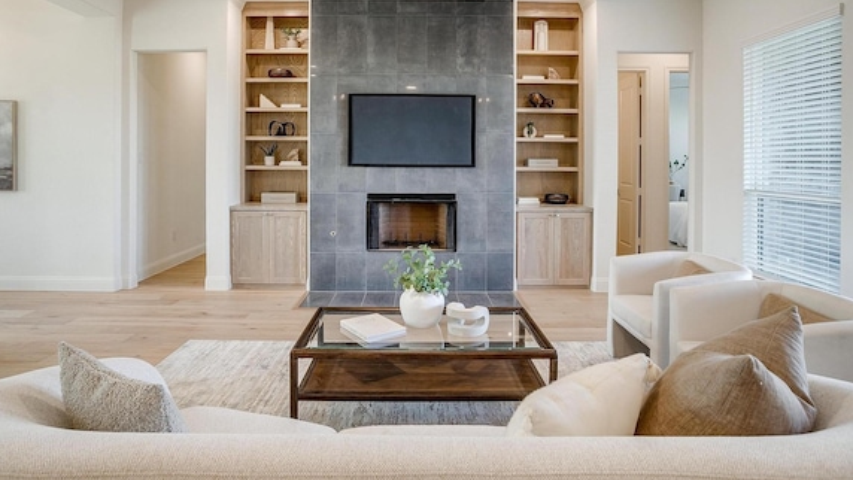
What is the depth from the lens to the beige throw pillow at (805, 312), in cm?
227.3
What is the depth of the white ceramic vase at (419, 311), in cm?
263.9
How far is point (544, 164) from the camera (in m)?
5.355
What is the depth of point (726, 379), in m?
1.037
